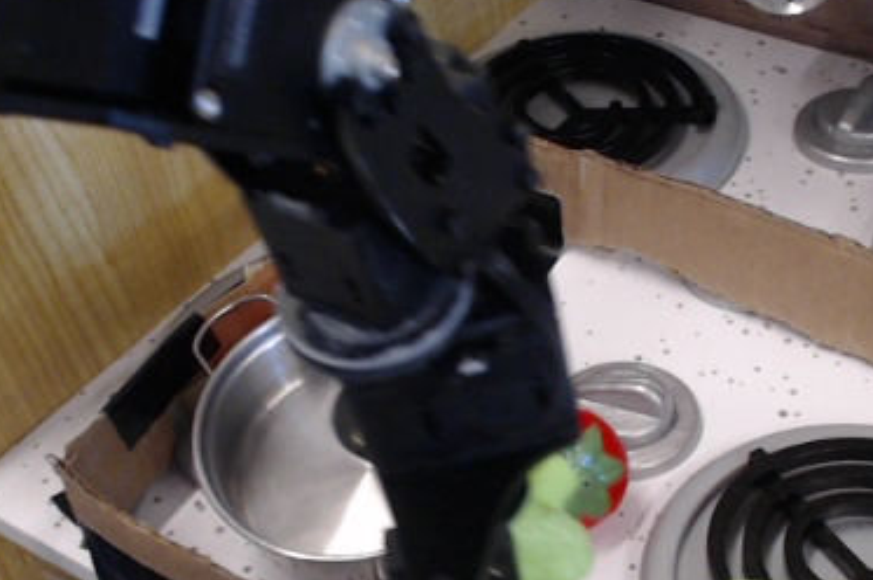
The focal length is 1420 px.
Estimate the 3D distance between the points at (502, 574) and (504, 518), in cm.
1.3
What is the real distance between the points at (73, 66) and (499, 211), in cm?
10.4
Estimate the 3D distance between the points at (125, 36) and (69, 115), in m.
0.013
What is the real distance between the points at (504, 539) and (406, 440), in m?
0.033
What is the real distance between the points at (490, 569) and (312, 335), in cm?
7.1
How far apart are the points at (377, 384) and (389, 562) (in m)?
0.049
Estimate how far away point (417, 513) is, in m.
0.306
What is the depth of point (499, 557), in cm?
31.5
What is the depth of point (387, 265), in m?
0.261
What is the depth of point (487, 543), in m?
0.316
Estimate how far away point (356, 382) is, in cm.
28.7
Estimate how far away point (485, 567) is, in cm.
31.7
